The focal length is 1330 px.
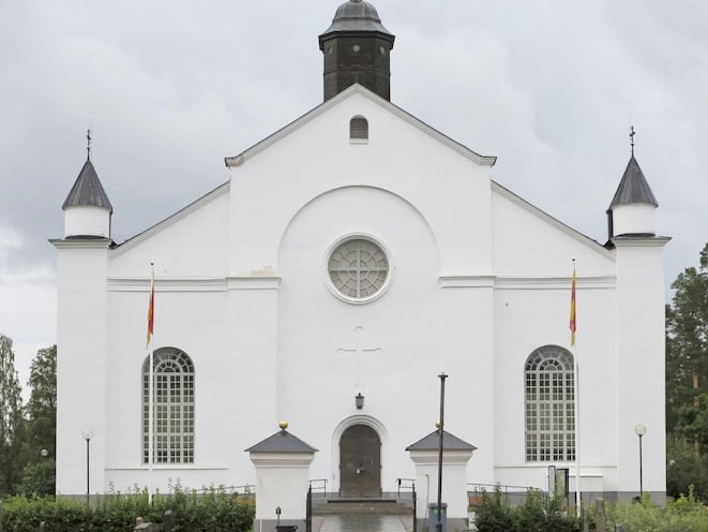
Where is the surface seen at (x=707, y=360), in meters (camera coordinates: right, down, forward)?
(17.38, 4.66, 65.59)

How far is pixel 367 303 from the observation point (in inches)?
1588

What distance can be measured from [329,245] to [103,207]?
7.02m

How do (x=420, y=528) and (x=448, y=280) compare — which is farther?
(x=448, y=280)

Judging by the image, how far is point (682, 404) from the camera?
6905 centimetres

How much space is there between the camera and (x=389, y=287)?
40.3 m

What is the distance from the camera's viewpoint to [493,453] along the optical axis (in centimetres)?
3931

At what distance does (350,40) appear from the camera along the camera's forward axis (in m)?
45.0

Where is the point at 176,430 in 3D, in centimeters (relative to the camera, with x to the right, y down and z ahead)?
(-537, 496, 4035)

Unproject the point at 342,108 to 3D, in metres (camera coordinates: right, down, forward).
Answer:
(-0.36, -4.81, 40.84)

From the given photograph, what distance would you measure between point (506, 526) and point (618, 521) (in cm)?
608

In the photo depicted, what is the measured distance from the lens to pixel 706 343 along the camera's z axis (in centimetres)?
6677

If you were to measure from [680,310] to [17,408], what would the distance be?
111 ft

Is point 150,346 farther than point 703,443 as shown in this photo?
No

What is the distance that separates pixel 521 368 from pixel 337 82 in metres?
11.7

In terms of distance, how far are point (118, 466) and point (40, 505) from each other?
6.57 metres

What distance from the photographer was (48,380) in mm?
66057

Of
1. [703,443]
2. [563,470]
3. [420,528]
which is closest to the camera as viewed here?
[420,528]

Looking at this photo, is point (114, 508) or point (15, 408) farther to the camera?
point (15, 408)

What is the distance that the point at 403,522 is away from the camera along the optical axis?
3527cm

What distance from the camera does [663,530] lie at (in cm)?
2410

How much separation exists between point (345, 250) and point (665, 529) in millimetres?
18547

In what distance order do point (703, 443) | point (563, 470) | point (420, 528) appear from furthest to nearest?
point (703, 443)
point (563, 470)
point (420, 528)
